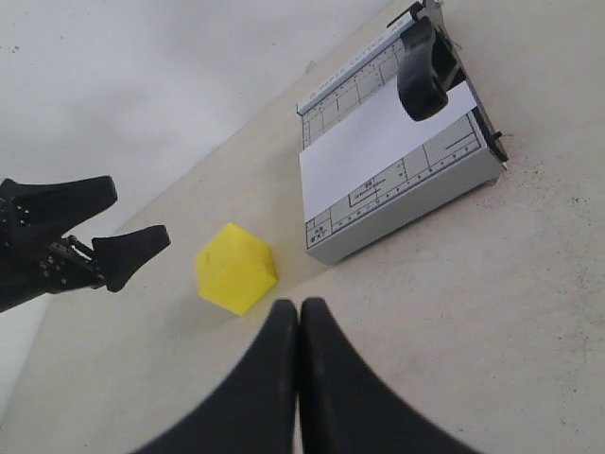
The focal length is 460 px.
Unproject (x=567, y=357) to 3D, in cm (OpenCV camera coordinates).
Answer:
(15.0, 8.5, 26.5)

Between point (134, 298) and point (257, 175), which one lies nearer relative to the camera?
point (257, 175)

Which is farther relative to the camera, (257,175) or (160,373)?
(257,175)

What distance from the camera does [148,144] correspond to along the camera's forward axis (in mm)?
800

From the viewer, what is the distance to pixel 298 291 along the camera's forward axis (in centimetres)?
46.4

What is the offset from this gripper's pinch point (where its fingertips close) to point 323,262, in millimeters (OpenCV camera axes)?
(22, 20, 316)

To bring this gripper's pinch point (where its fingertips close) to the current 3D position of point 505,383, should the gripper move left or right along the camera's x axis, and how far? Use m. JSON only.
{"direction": "right", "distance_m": 0.123}

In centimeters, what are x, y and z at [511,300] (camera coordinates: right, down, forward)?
(13.7, 6.0, 30.4)

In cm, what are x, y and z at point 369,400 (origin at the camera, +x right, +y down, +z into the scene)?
(1.1, 3.0, 7.3)

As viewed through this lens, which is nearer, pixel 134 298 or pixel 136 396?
pixel 136 396

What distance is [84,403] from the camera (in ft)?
2.252

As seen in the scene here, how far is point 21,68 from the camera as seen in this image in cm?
68.4

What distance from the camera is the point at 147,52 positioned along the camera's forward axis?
0.671 m

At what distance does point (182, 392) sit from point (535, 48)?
1.609 ft

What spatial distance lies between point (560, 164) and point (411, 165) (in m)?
0.104

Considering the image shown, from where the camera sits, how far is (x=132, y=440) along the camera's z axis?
54.7 cm

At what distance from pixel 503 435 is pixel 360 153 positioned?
25.3cm

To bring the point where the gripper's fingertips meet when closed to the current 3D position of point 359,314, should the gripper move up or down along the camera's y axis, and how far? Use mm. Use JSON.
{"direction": "down", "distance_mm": 58}

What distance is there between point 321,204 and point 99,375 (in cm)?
48.1

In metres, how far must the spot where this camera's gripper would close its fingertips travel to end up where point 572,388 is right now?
0.211

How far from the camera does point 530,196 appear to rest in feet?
1.090

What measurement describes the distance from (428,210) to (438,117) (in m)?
0.076

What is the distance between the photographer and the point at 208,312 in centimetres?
56.6

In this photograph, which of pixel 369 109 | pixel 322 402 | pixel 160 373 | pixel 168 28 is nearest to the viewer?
pixel 322 402

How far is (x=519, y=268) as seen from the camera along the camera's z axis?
311 mm

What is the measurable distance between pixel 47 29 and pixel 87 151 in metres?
0.222

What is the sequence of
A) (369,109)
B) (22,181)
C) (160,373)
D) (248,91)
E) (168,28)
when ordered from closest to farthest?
(369,109) → (160,373) → (168,28) → (248,91) → (22,181)
